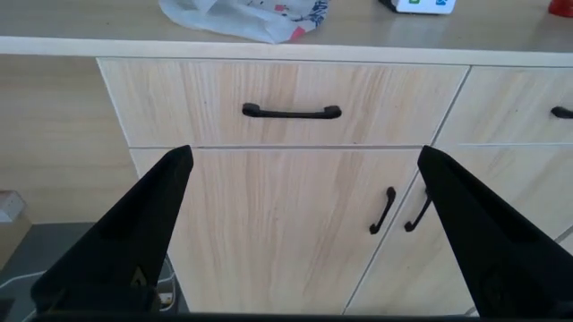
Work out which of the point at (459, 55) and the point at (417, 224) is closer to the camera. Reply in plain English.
Going with the point at (459, 55).
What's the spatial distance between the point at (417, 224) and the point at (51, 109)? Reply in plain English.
Around 1.018 metres, point to point.
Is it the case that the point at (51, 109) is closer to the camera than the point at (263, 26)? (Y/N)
N
